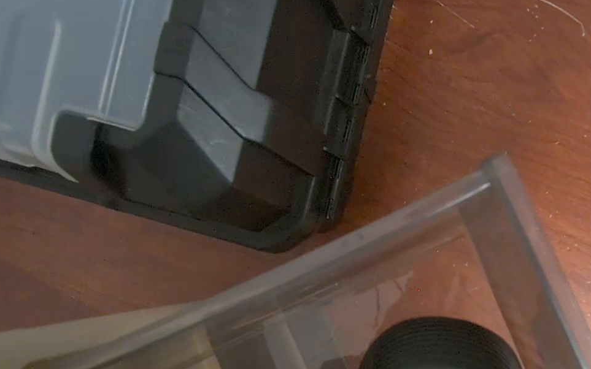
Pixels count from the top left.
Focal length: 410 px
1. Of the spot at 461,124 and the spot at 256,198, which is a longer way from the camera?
spot at 461,124
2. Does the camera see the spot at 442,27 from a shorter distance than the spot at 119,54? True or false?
false
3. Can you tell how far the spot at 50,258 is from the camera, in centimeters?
41.0
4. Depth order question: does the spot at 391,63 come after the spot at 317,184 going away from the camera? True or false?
true
